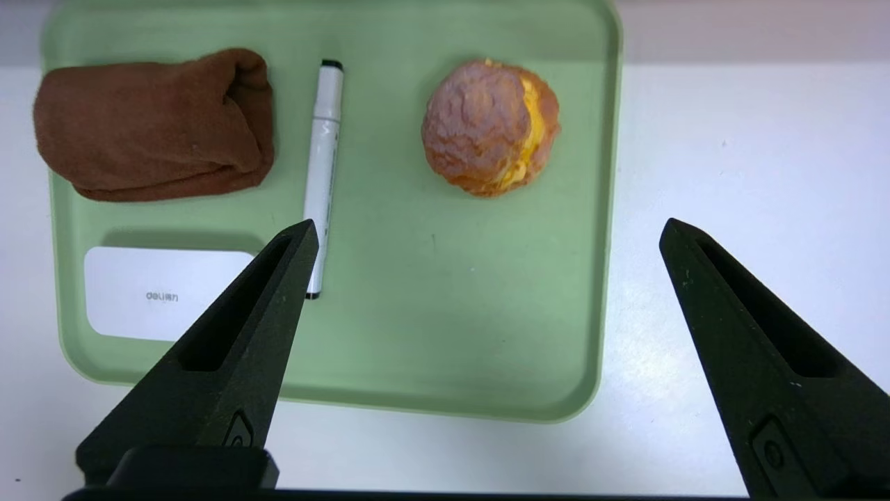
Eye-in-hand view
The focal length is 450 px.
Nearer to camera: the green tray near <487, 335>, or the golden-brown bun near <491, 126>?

golden-brown bun

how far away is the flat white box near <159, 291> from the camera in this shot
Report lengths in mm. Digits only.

286

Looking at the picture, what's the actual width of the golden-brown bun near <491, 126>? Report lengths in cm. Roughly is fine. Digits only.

7

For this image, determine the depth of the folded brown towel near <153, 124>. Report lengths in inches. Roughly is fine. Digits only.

9

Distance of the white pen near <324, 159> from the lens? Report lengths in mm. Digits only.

283

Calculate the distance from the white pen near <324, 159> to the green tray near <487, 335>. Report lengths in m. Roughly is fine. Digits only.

0.15

